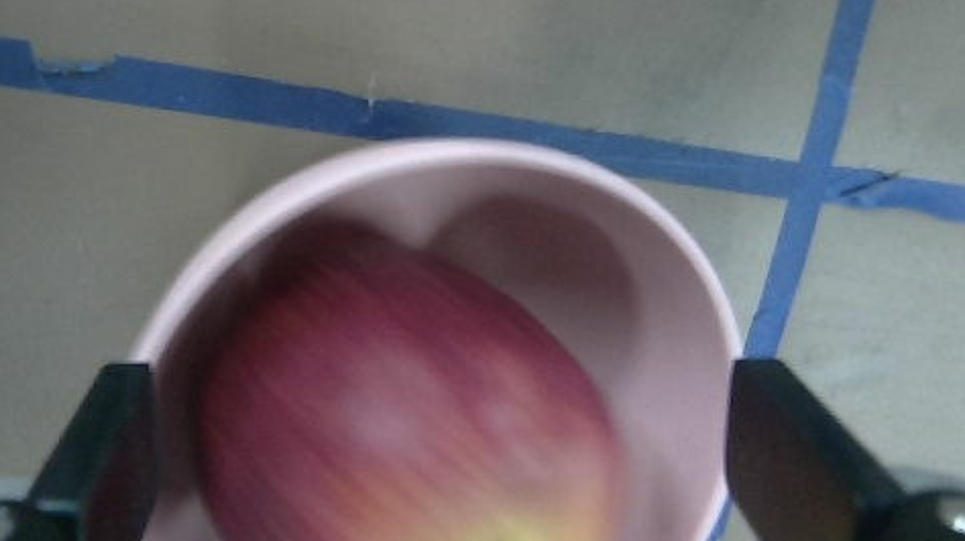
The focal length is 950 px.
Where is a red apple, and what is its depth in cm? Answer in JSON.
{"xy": [414, 460], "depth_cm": 15.6}
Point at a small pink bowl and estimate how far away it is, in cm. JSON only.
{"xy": [540, 220], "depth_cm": 20.5}
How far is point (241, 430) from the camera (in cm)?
16.5
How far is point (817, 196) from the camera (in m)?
0.243
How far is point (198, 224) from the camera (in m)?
0.209
